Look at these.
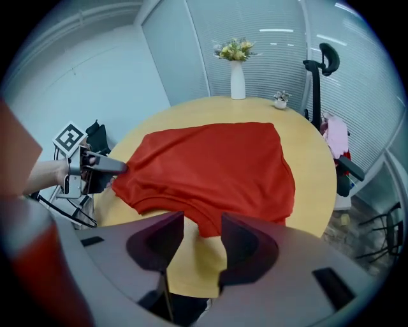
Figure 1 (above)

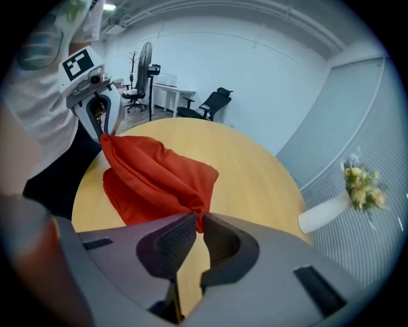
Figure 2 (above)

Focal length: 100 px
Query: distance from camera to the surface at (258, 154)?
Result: 0.539 metres
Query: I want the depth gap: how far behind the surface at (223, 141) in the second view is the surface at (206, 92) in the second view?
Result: 1.321 metres
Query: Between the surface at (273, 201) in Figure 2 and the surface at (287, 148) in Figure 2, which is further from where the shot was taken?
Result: The surface at (287, 148) in Figure 2
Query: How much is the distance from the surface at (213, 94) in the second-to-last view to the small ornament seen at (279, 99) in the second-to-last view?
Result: 1.043 metres
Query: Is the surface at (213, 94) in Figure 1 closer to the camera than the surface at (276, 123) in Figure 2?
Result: Yes
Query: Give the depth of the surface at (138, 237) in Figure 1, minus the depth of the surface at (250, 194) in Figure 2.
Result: -0.266 metres
